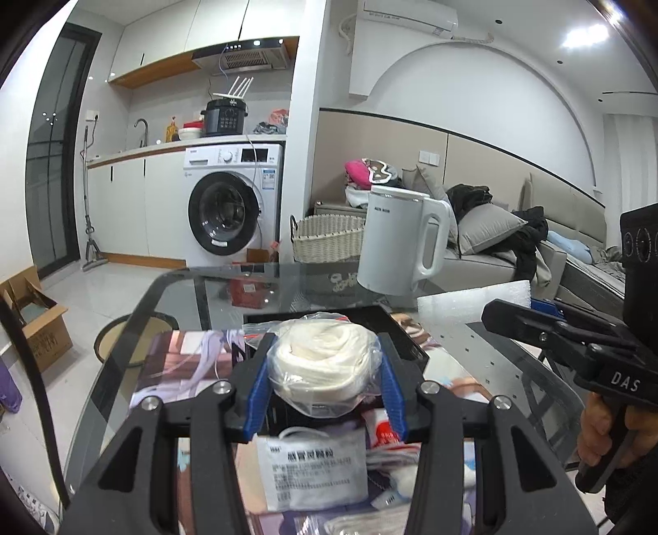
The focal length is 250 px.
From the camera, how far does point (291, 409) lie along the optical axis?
197 mm

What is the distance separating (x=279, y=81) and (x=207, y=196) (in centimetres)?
113.9

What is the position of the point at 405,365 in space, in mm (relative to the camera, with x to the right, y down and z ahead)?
(31, 36, 92)

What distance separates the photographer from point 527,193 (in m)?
1.686

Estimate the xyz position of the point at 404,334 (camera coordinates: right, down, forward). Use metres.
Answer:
(0.087, 0.069, 0.270)

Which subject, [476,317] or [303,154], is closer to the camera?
[476,317]

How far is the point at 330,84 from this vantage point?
154.2 centimetres

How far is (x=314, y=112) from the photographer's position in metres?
1.321

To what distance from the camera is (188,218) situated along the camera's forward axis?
137.2 centimetres

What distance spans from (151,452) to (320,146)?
76.42 inches

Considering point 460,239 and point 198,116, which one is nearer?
point 460,239

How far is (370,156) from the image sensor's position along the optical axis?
1.729 m

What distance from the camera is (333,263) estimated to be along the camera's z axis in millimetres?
704

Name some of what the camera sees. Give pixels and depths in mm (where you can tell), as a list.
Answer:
- black tray (401, 333): 276 mm
- sachet (314, 473): 149 mm
- white kettle (401, 240): 497 mm
- glass table (514, 362)
- bagged white roll (323, 362): 97 mm

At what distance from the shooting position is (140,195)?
1.378 metres

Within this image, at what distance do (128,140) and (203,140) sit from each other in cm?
134.9

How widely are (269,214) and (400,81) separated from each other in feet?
4.932

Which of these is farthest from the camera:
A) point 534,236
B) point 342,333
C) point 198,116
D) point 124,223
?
point 198,116
